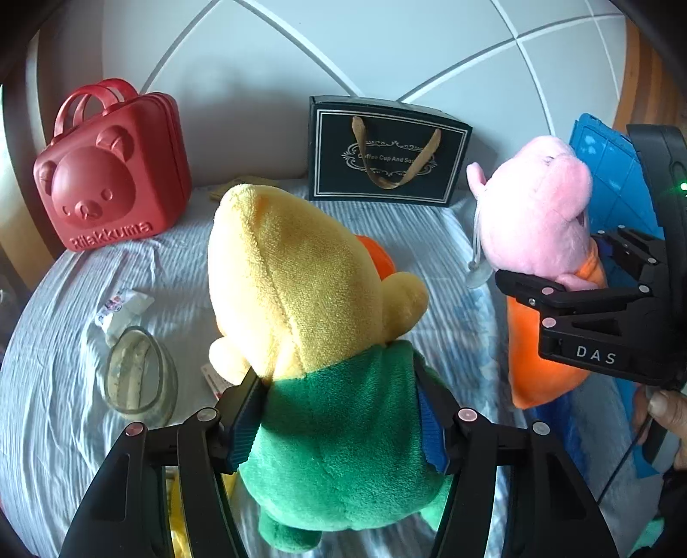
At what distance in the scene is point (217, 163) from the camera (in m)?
0.478

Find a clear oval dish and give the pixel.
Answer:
(137, 378)

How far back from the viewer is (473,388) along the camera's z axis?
9.59 inches

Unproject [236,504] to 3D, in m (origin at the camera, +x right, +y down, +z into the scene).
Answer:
(-0.085, 0.178, 0.158)

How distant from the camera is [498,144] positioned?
0.489 meters

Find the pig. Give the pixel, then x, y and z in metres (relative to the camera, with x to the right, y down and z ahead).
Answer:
[536,223], at (0.106, -0.037, 0.109)

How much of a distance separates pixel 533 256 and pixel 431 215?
368 mm

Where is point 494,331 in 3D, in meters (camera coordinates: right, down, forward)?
(0.197, 0.049, 0.290)

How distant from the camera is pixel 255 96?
1.273 ft

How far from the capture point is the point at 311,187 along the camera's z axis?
17.25 inches

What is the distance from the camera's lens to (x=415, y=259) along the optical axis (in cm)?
37.1

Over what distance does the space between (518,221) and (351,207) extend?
1.183 ft

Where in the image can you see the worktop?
(56,407)

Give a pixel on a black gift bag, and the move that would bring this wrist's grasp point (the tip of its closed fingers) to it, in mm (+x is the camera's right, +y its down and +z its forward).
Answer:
[386,155], offset (81, -266, 267)

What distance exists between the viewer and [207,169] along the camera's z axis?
0.483 metres

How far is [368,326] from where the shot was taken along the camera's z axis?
0.317 ft

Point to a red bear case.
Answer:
[112,171]

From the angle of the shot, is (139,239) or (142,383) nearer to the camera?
(142,383)

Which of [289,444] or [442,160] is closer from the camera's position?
[289,444]

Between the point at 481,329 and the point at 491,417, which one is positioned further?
the point at 481,329

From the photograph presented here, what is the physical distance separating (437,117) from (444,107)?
150 mm

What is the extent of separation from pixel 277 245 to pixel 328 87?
487mm

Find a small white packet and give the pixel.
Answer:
[122,307]
